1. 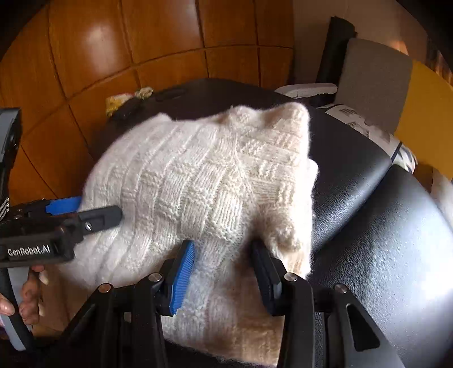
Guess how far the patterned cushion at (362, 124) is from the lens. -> 45.5 cm
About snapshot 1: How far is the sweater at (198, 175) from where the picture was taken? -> 13.4 cm
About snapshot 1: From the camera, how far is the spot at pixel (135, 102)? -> 49.9 cm
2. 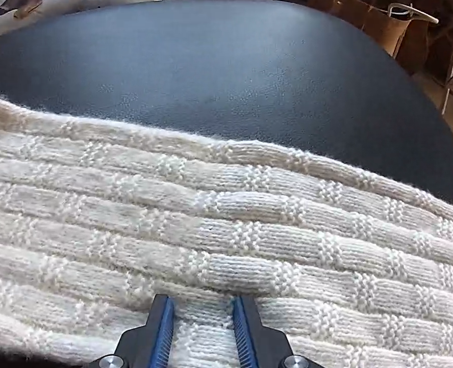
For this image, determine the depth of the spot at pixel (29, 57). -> 21.0 cm
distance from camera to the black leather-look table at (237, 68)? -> 21.4 cm
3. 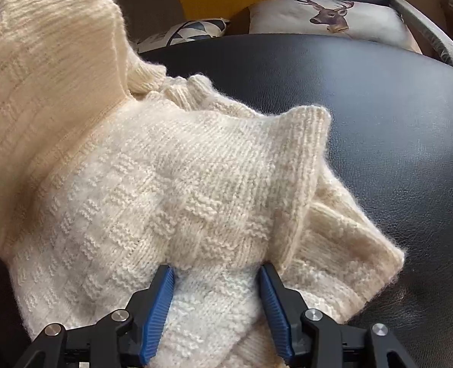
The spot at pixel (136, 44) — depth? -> 72.9 cm
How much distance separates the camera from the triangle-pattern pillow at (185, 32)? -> 65.4 cm
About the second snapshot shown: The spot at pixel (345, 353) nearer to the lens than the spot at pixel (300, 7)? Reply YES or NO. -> YES
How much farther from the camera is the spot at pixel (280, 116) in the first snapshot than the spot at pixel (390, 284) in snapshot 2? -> 2.9 cm
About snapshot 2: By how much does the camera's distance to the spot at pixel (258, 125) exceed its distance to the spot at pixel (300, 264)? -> 5.5 cm
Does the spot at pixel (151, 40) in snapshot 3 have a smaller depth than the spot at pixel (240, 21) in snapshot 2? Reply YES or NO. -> NO
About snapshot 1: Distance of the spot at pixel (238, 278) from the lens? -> 10.9 cm
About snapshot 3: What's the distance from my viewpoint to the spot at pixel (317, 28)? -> 49.8 cm
